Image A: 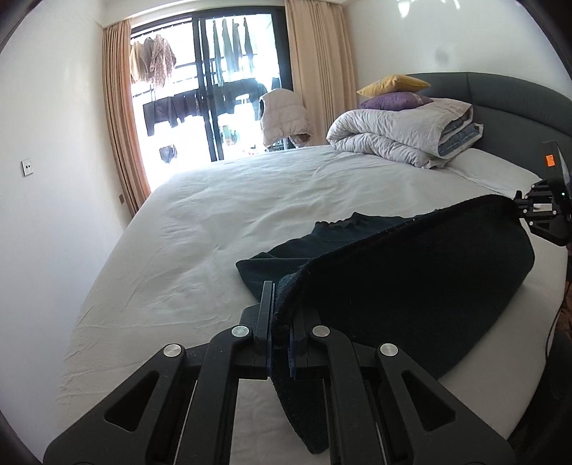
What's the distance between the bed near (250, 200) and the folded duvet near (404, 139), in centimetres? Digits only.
95.8
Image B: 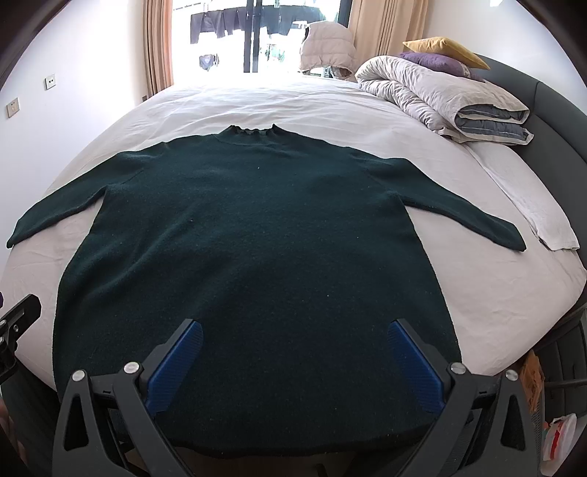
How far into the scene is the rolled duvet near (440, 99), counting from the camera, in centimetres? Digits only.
64.1
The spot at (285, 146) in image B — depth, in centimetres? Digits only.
39.6
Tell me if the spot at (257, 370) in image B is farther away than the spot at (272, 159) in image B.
No
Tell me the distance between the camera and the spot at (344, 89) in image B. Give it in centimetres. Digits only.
107.3
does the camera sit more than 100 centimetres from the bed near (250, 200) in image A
No
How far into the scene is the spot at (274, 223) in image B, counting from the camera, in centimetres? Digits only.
26.4
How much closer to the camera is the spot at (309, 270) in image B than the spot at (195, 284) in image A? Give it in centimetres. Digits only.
17.7
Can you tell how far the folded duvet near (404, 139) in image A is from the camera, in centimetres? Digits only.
104.3
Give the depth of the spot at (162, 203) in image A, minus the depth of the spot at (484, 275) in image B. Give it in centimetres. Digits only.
62.7
